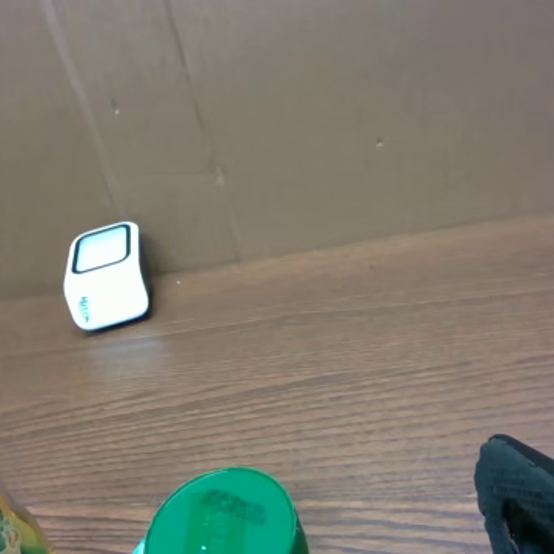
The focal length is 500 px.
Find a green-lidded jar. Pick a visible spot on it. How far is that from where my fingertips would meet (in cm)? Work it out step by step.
Where the fingertips would meet: pixel (237, 458), depth ≈ 9.5 cm
Green-lidded jar: pixel (228, 514), depth ≈ 20.9 cm
Forward = object depth - fingertip depth = 20.9 - 9.5 = 11.4 cm
Right of the fingertips ≈ -0.4 cm
Down from the fingertips ≈ 6.6 cm
Distance = √(forward² + right² + down²) = √(11.4² + (-0.4)² + 6.6²) = 13.2 cm
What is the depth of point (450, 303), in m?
0.449
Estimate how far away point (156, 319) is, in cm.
57.6
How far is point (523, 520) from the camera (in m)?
0.080
